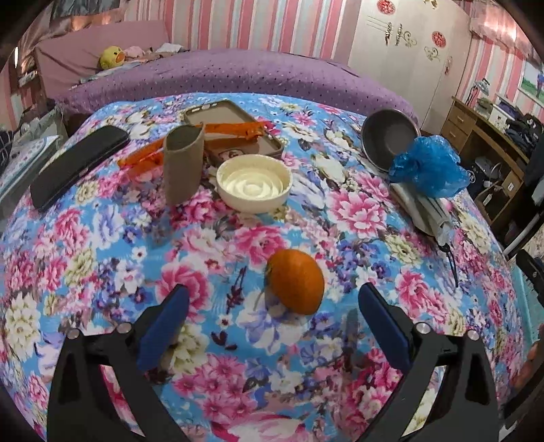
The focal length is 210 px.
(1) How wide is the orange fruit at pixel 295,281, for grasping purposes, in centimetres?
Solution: 3.9 centimetres
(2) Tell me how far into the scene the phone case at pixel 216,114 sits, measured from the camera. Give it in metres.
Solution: 0.251 metres
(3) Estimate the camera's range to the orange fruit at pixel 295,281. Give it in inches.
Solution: 4.2 inches
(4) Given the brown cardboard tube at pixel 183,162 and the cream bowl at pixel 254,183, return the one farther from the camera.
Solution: The cream bowl
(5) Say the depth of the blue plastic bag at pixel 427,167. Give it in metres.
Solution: 0.150 metres
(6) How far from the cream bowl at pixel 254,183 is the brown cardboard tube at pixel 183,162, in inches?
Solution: 2.5 inches
